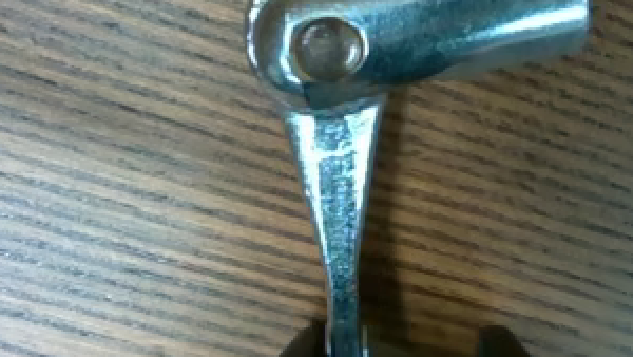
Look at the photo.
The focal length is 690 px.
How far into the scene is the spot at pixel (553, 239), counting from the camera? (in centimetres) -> 9.3cm.
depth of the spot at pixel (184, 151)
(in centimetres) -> 9.3cm.
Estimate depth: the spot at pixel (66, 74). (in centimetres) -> 9.1cm.
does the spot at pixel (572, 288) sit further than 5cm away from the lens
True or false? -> True.
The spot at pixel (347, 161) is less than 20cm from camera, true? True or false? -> True.
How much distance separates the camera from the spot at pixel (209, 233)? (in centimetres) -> 9.7cm.
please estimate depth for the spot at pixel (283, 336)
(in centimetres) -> 10.3cm.
